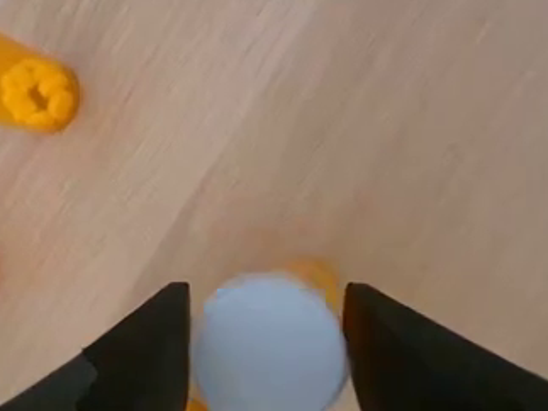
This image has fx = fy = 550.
Can you tell how far point 39,45 is from the camera (centimetres)? Answer in a sentence.
It's about 15.9 cm away.
I need to know if point 487,43 is closer than 35 cm to the camera. True or false?
True.
What's the as-the-crow-flies distance from point 487,43 to point 263,191 (centimetres)? Tell me briefly.
6.6 cm
Along the viewing direction, how far away is point 263,191 (centimetres)? Tell me briefly.
Looks like 14.9 cm.
Tell me the distance between point 39,45 and point 19,209. Answer in centimetres. Tell me briefly.
Roughly 5.0 cm.
